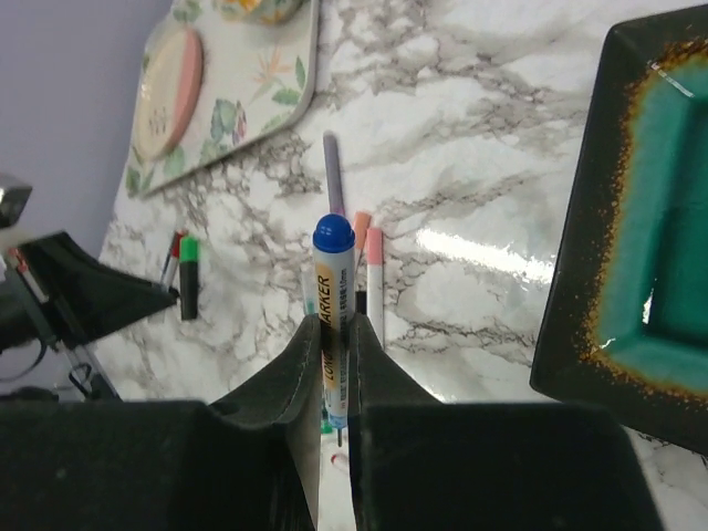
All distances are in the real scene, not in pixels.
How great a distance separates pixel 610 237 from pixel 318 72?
1.098ft

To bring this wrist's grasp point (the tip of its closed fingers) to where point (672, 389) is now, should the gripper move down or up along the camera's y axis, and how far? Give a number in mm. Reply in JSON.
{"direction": "down", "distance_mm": 38}

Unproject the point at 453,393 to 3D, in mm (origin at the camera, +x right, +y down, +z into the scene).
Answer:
(64, 84, 291)

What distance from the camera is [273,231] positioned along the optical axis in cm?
45.2

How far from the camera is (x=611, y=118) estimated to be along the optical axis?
23.2cm

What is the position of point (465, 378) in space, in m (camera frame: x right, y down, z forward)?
(0.072, 0.073, 0.287)

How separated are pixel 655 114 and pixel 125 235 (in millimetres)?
743

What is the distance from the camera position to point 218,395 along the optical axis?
0.47 meters

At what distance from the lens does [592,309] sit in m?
0.23

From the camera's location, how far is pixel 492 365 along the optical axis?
0.28 metres

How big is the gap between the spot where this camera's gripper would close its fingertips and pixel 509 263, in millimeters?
168

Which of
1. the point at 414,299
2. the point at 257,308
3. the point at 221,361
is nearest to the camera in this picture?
the point at 414,299

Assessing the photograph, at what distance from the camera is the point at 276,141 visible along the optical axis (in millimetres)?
475

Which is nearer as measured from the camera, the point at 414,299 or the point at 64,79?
the point at 414,299

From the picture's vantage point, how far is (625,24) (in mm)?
231

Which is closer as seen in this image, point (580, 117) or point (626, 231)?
point (626, 231)

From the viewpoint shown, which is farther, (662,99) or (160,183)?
(160,183)

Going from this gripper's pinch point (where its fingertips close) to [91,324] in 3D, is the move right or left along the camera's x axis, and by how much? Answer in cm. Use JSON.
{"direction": "left", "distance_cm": 23.3}

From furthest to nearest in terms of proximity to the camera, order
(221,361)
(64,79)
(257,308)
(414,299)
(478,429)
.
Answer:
(64,79)
(221,361)
(257,308)
(414,299)
(478,429)

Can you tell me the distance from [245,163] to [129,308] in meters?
0.21

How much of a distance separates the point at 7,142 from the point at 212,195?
0.42 meters

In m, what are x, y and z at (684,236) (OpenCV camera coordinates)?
(0.161, -0.016, 0.211)

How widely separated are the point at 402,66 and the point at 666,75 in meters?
0.20

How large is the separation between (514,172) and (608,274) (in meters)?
0.09

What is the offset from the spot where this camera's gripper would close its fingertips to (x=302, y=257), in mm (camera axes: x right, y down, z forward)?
(-46, -30, 267)

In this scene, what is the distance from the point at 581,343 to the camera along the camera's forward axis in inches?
8.98

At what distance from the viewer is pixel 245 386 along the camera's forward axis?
8.8cm
